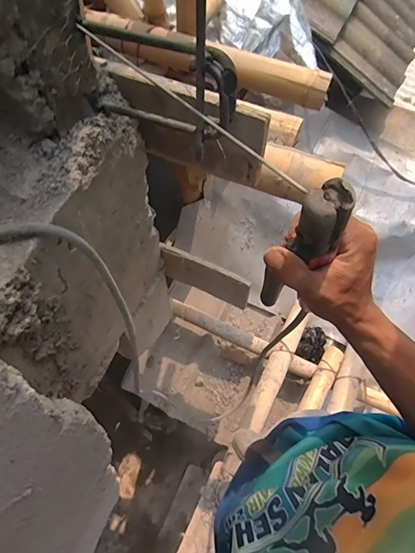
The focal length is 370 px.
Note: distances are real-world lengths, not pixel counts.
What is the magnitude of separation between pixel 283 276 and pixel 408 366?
0.507 ft

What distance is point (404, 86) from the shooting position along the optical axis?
6.665 feet

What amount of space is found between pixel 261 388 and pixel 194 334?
0.46 metres

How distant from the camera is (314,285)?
0.29 meters

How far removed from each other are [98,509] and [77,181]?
41.2cm

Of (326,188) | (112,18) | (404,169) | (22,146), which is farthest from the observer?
(404,169)

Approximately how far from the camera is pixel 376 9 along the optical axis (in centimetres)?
156.3

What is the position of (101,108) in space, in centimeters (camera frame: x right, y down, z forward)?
(-12.1, -19.3, 42.4)

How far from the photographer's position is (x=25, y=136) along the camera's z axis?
380mm

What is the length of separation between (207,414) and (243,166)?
1.49m

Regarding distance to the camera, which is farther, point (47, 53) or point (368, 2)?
point (368, 2)

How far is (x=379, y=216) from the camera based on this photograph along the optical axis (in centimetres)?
152.8

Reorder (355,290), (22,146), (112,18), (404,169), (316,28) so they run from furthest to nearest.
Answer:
(404,169), (316,28), (112,18), (22,146), (355,290)

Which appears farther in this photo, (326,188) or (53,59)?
(53,59)

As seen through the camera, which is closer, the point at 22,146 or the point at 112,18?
the point at 22,146

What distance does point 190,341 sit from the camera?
1.80 metres

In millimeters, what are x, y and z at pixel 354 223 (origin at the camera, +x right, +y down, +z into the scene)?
(117, -43, 295)

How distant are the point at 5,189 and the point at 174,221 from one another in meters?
1.49

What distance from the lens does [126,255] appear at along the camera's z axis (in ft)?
1.95

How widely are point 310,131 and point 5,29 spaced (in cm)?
141.4

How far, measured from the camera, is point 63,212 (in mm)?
383

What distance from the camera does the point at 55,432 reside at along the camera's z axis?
27.7 cm

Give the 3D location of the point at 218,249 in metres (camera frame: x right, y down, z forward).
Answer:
(0.054, -0.126, 1.740)
